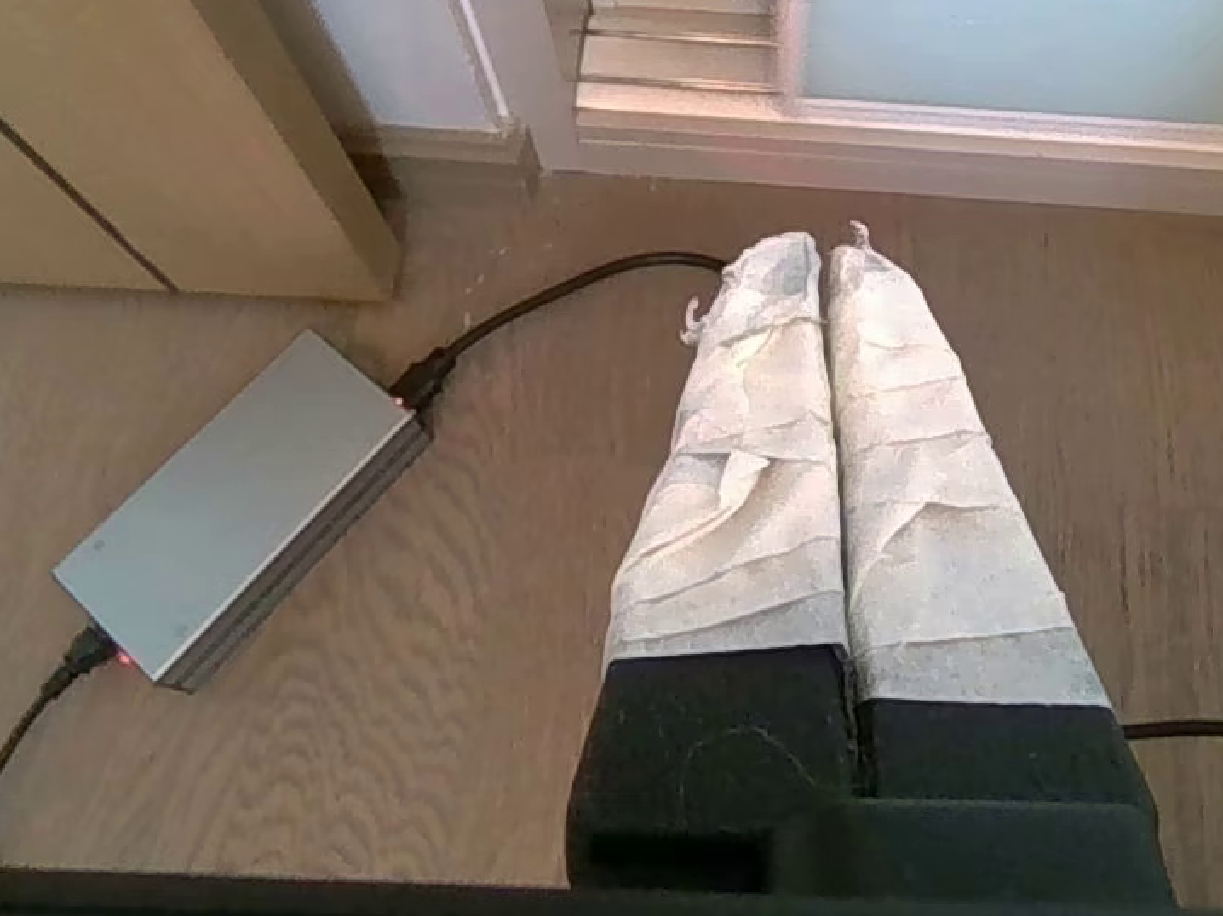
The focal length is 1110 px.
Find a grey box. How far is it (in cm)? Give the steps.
Position in the image: (205, 547)
Edges: (114, 639), (372, 382)
Apparent size = √((372 - 114)² + (639 - 382)²) = 364 px
Real size ≈ 21.5 cm
Depth = focal length · real size / apparent size = 1110 · 21.5 / 364 = 65.6 cm
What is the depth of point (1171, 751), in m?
0.67
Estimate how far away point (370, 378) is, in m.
0.72
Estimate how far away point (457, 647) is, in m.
0.70
